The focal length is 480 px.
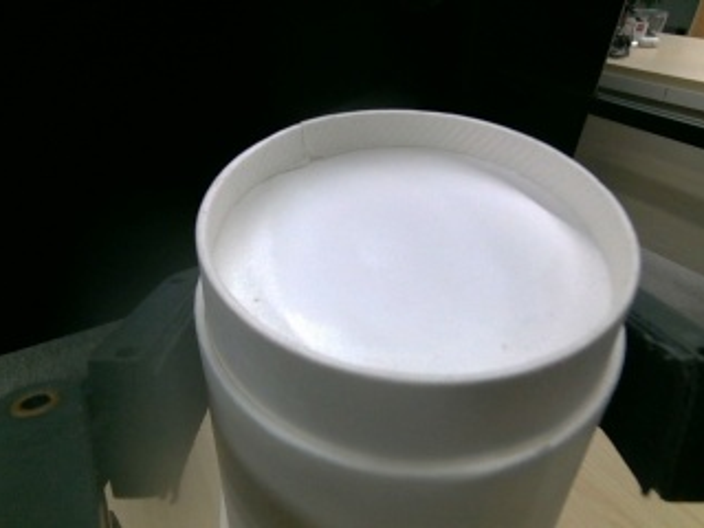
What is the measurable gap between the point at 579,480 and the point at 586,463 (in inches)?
0.82

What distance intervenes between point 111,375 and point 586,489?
0.47 meters

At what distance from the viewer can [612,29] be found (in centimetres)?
100.2

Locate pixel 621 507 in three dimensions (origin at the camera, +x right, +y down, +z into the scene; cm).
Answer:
(23.2, 21.0, 41.2)

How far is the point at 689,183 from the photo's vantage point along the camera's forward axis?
4.214ft

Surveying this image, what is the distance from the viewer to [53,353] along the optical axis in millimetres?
1530

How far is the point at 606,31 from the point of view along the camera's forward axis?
1001mm

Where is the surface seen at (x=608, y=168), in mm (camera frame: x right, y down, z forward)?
(780, -292, 1456)

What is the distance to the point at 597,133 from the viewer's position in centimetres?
145.8

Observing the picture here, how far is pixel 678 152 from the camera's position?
128.9 cm

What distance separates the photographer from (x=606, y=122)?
4.679ft

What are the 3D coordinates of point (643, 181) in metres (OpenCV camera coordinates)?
(0.842, -0.239, 1.382)

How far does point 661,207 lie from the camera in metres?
1.36

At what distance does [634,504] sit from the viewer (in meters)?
0.41
